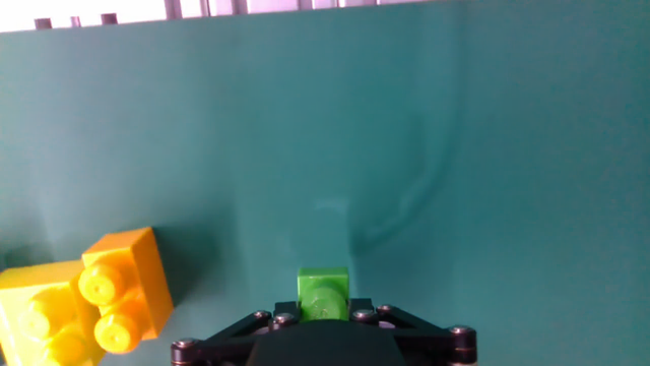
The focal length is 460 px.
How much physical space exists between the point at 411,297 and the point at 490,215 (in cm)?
8.1

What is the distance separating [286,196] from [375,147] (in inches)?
2.69

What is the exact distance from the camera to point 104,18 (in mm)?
282

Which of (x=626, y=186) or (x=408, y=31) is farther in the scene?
(x=626, y=186)

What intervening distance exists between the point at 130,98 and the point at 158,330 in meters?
0.150

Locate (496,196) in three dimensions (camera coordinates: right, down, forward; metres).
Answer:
(0.115, 0.005, 0.318)

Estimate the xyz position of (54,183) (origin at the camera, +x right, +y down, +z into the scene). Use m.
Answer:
(-0.182, -0.004, 0.305)

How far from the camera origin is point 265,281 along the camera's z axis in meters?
0.327

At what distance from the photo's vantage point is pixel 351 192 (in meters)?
0.313

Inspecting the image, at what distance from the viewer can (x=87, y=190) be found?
0.307 meters

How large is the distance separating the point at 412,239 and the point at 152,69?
0.205 metres

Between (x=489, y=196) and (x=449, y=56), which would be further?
(x=489, y=196)

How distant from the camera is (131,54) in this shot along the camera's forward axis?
0.940ft

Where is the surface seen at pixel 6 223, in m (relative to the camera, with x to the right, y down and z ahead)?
(-0.218, 0.023, 0.310)

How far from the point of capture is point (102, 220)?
1.024ft

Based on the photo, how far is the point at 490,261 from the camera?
0.329m

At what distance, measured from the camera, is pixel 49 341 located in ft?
0.929

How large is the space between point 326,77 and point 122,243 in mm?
165

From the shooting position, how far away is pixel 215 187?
0.309 metres

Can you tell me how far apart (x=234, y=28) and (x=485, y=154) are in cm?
18.3
